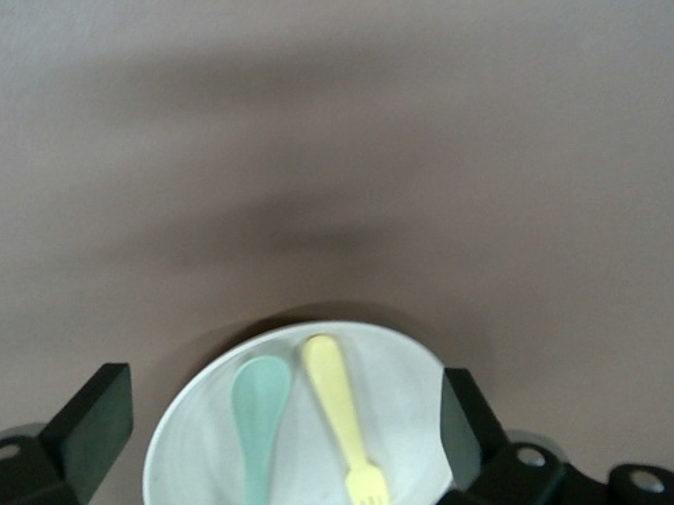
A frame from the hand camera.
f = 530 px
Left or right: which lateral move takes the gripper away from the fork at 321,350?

left

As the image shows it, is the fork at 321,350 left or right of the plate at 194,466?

right

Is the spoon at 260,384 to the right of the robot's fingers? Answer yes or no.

no

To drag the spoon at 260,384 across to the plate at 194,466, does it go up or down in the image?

down

